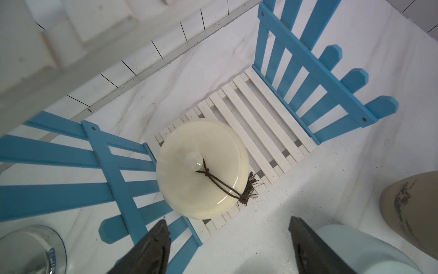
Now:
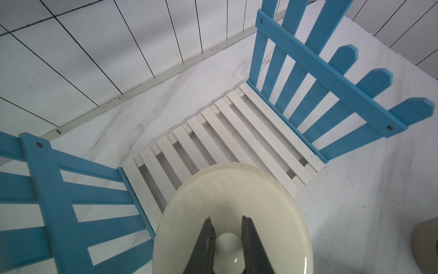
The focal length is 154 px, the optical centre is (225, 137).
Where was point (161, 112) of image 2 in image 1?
[170, 92]
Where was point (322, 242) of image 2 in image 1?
[303, 197]
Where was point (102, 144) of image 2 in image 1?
[125, 120]
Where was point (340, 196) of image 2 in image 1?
[323, 162]
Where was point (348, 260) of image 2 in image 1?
[322, 210]
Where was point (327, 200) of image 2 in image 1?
[312, 164]
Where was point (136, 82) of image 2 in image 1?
[146, 64]
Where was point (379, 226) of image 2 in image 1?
[354, 185]
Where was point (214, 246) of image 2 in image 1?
moved
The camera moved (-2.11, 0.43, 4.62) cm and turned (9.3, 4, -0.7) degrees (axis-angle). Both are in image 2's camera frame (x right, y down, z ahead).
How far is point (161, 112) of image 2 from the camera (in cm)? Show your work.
Match in image 1: (170, 92)
Lens distortion: small
With the camera's turn undone = (170, 92) rotated by (-9.3, -4, 0.7) degrees = (160, 117)
Disparity in y = 117 - 112 = 5 px, too small to triangulate
Depth ≈ 29.5 cm
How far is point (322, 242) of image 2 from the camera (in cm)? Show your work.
Match in image 1: (303, 197)
Lens distortion: small, but non-square pixels can throw off triangulation
Depth ≈ 23.2 cm
